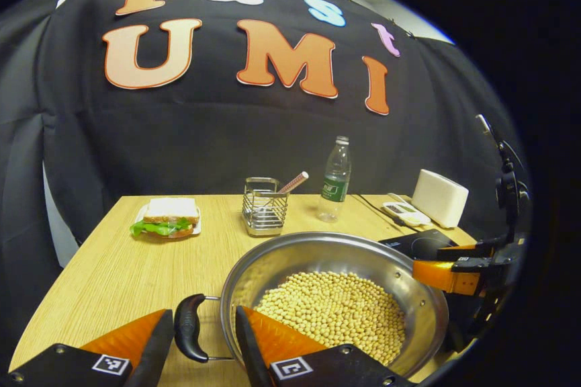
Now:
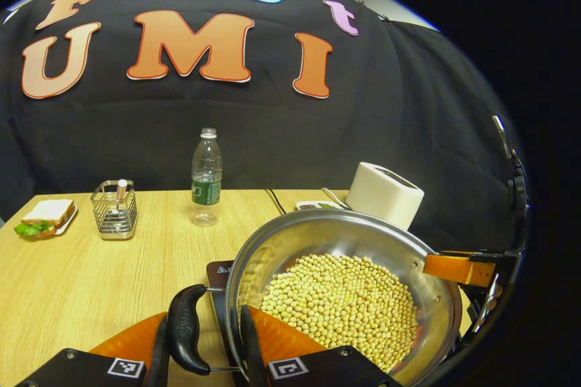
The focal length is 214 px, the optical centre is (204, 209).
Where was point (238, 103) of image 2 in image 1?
[326, 116]
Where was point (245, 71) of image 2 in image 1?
[334, 89]
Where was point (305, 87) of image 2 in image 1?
[373, 105]
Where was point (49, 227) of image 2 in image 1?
[188, 225]
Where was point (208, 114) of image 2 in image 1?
[303, 124]
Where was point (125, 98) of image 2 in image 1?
[231, 100]
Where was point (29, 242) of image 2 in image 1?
[155, 244]
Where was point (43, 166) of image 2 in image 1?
[126, 165]
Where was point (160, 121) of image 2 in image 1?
[265, 127]
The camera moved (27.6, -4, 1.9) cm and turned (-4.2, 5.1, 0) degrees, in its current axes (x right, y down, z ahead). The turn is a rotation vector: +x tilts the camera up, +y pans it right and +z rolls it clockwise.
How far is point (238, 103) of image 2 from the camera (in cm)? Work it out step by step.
Same point in image 1: (326, 116)
Lens distortion: too large to triangulate
Estimated depth ≈ 58.4 cm
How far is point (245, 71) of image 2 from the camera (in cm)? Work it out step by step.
Same point in image 1: (334, 89)
Lens distortion: too large to triangulate
Estimated depth ≈ 52.1 cm
